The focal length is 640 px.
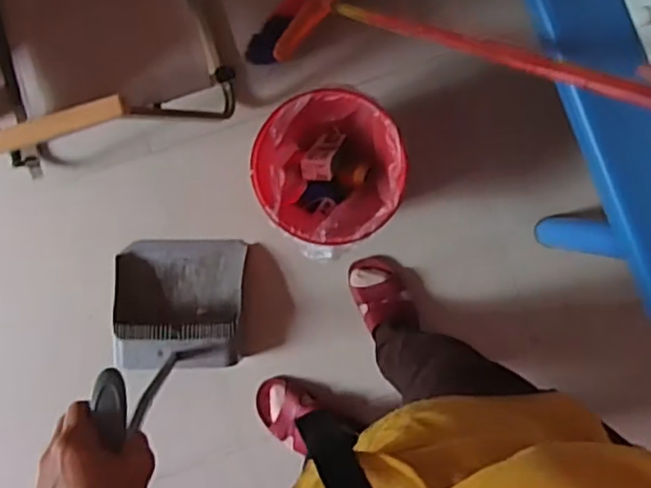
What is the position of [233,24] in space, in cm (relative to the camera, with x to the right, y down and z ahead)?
(-18.9, -45.4, 127.6)

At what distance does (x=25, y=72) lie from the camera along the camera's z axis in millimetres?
1023

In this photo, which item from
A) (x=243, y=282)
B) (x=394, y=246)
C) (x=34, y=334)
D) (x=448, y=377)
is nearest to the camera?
(x=448, y=377)

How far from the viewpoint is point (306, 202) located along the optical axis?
3.834 ft

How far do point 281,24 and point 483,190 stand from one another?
1.776ft

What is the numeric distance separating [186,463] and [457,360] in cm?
70.9

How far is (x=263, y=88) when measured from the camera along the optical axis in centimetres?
127.9

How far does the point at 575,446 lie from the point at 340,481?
0.135 m

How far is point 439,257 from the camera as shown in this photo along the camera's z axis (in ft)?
4.546

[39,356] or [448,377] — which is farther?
[39,356]

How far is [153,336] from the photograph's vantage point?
120.2 cm

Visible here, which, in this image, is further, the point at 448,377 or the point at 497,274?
the point at 497,274

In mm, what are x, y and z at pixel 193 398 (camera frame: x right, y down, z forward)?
(-268, 308, 1365)

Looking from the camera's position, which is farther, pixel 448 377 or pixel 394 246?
pixel 394 246

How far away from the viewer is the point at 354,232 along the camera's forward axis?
1.050 m

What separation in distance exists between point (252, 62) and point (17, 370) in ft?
3.096

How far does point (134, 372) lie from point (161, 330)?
85mm

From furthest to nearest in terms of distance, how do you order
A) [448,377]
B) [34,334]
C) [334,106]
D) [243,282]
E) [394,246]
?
1. [34,334]
2. [394,246]
3. [243,282]
4. [334,106]
5. [448,377]

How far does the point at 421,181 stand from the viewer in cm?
137.0

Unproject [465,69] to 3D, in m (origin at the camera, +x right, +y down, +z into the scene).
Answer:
(0.289, -0.363, 1.282)

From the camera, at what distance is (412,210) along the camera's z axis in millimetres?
1382

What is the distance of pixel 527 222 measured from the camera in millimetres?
1315

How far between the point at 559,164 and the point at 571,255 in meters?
0.181
